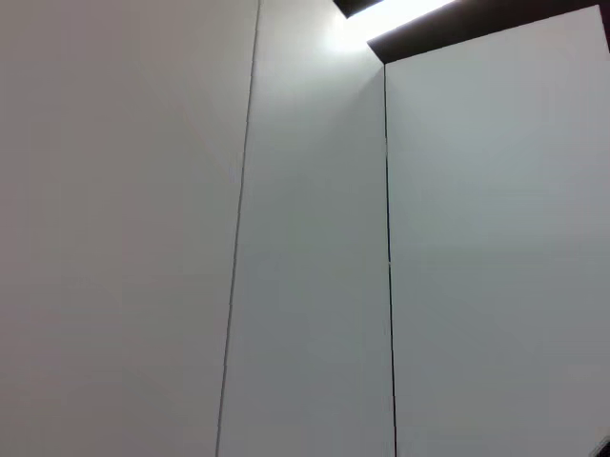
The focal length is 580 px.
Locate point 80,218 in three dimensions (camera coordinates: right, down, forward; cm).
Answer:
(-18.7, -1.1, 50.0)

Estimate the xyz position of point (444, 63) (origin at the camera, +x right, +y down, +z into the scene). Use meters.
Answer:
(0.281, -0.325, 1.128)

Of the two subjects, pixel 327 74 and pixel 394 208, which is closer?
pixel 327 74

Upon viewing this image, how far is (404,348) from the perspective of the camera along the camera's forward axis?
971 mm

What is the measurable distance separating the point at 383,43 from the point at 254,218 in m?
2.159

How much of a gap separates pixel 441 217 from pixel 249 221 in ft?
1.469

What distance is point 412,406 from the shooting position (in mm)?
931

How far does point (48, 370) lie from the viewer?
45.5cm

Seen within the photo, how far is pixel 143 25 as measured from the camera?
601mm

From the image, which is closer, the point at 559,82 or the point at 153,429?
the point at 153,429

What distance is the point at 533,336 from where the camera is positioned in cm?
88.4

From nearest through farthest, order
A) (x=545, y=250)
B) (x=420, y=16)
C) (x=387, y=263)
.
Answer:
(x=545, y=250)
(x=387, y=263)
(x=420, y=16)

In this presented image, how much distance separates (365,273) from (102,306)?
52.5 centimetres

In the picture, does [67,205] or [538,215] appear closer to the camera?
[67,205]

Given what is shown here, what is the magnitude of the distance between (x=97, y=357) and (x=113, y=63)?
27.6cm

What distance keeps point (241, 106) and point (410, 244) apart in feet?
1.474

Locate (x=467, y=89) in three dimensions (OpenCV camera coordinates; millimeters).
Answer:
(311, -261, 1078)

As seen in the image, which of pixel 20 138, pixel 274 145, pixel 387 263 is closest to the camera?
pixel 20 138

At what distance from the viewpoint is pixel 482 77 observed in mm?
1068

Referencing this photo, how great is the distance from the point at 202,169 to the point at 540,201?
0.580 m

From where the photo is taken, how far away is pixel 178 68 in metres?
0.635

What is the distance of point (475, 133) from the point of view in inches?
40.96

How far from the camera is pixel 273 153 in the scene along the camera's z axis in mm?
771
